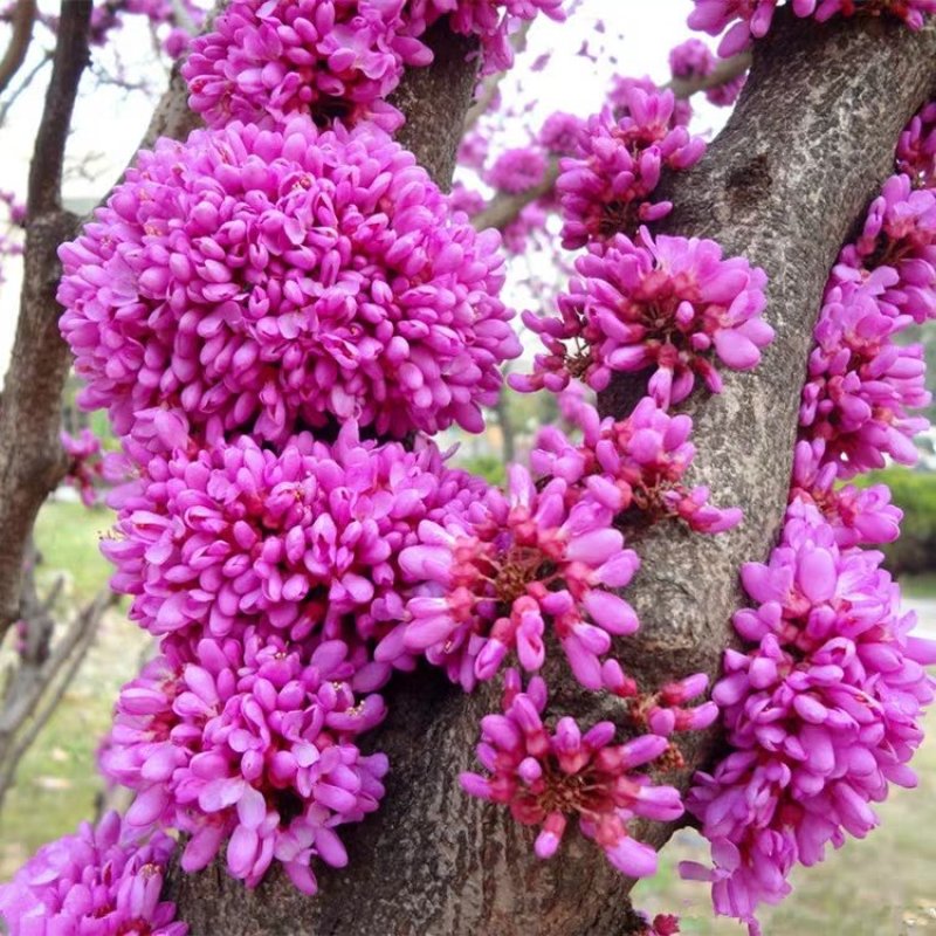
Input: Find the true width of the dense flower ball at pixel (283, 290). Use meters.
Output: Roughly 0.100 meters.
